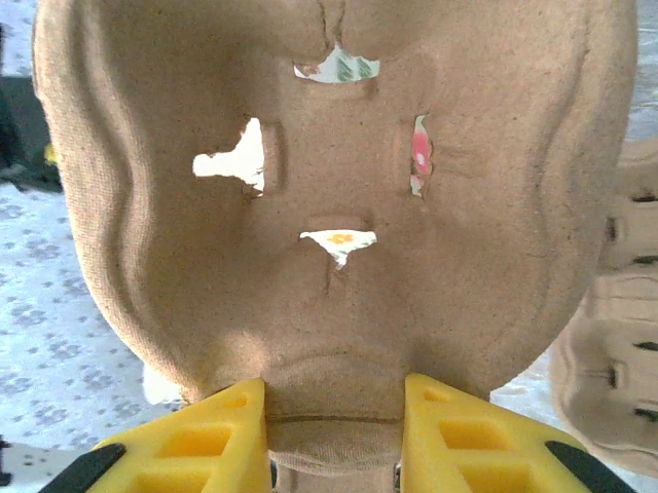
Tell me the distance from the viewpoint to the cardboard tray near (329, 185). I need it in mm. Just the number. 114
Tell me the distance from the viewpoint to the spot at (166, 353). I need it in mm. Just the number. 87
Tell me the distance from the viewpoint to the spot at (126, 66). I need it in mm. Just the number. 73
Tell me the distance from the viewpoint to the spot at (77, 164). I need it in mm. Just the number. 72
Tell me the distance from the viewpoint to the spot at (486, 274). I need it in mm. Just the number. 91
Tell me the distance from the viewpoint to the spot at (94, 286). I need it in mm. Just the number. 80
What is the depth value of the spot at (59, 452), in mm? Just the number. 448
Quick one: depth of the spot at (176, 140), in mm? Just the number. 85
